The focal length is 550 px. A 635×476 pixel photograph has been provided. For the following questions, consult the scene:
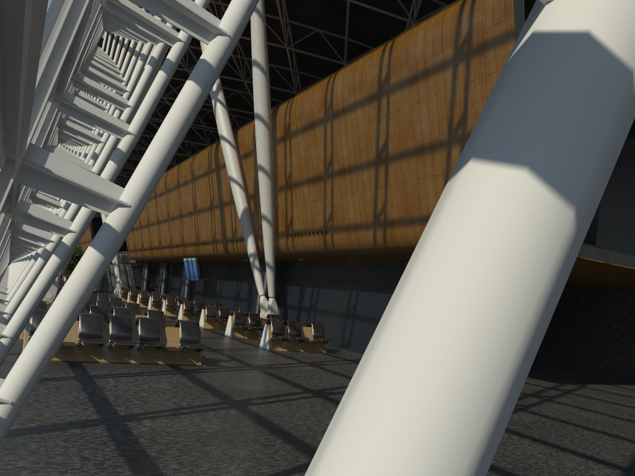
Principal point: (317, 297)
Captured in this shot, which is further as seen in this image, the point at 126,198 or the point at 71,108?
the point at 71,108

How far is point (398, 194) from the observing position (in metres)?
13.7

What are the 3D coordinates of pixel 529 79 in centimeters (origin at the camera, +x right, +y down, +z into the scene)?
(19, -20, 50)

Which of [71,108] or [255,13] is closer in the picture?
[71,108]

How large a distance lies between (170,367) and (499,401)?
10527 mm

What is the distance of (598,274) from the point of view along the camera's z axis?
1458 cm

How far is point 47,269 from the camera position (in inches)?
202

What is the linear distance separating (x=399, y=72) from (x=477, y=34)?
8.22 ft

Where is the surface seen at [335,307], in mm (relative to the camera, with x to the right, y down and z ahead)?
(663, 355, 19814)

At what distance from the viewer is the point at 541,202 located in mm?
455

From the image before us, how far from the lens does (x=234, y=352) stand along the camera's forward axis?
1407 centimetres

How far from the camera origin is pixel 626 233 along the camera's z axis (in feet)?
65.6

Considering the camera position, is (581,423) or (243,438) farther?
(581,423)

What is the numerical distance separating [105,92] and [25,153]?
5.77 m

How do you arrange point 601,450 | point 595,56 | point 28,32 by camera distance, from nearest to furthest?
point 595,56 → point 28,32 → point 601,450

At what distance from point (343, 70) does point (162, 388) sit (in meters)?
10.8

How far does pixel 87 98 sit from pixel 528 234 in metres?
17.0

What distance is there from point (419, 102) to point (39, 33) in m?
12.3

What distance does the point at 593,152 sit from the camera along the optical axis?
1.54ft

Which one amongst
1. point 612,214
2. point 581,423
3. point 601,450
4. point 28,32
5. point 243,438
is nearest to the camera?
point 28,32

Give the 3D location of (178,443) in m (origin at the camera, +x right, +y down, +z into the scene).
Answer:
(-1.43, 1.50, 5.62)

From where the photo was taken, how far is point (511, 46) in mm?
10182

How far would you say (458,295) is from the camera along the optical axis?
438mm
